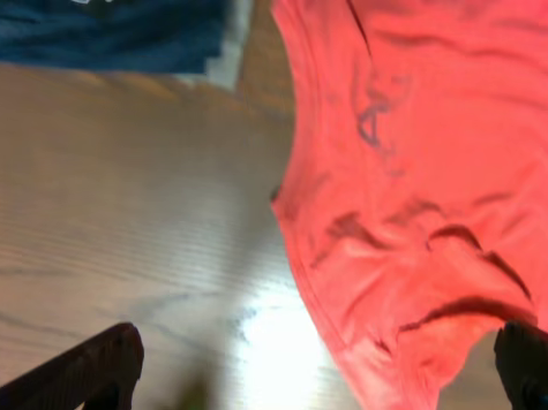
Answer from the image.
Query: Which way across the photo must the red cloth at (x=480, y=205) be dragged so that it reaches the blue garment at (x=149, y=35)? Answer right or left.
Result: left
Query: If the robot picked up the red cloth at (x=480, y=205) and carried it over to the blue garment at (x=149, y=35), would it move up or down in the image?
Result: up
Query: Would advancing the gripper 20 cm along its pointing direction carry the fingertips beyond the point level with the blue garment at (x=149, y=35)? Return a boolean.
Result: false
